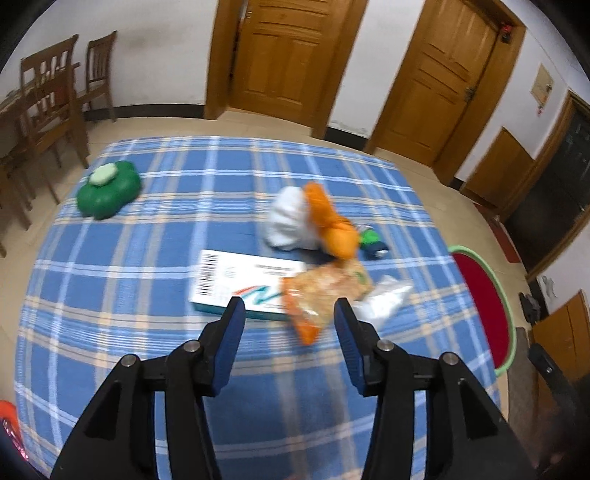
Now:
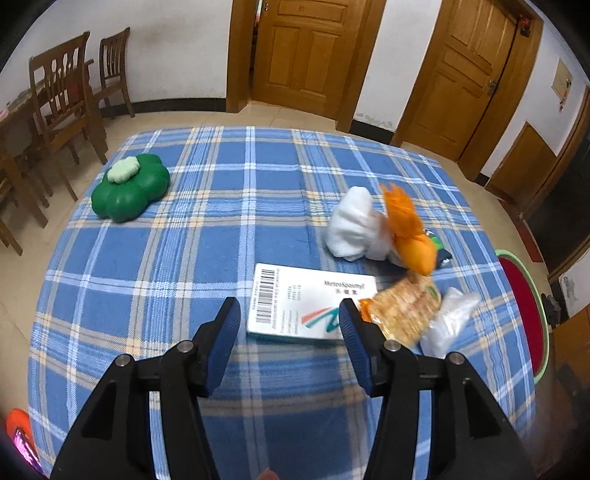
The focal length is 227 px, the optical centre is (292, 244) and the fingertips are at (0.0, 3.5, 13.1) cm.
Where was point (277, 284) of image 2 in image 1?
[217, 265]
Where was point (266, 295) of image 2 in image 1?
[207, 273]
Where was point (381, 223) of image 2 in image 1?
[308, 216]
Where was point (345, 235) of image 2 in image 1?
[279, 227]
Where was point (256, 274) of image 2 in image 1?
[201, 258]
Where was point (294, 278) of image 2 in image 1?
[230, 261]
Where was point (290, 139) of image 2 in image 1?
[249, 147]
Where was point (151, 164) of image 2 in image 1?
[126, 170]
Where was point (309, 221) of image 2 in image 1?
[254, 218]
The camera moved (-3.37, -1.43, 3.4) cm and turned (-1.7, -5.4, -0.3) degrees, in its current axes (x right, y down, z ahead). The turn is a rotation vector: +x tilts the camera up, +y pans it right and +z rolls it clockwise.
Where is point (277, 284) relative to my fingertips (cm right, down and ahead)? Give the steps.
Match in image 1: (217, 265)
Lens distortion: too large to triangulate
Depth ≈ 14.7 cm
Right of the camera = (x - centre x) · depth / focal length = (277 - 292) · 14.7 / 227 = -1.0 cm
Down from the camera = (y - centre y) · depth / focal length = (284 - 244) · 14.7 / 227 = 2.6 cm
Offset = (right, down, depth) - fingertips = (-1.0, 2.6, 14.7) - (0.0, 3.5, 13.1) = (-1.0, -0.9, 1.6) cm
Between the fingers? no
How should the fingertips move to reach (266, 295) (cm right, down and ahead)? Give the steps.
Match in image 1: (207, 273)
Lens distortion: too large to triangulate
Depth ≈ 14.1 cm
Right of the camera = (x - centre x) · depth / focal length = (266 - 292) · 14.1 / 227 = -1.6 cm
Down from the camera = (y - centre y) · depth / focal length = (295 - 244) · 14.1 / 227 = 3.2 cm
Offset = (right, down, depth) - fingertips = (-1.6, 3.2, 14.1) - (0.0, 3.5, 13.1) = (-1.6, -0.3, 1.0) cm
Between the fingers? maybe
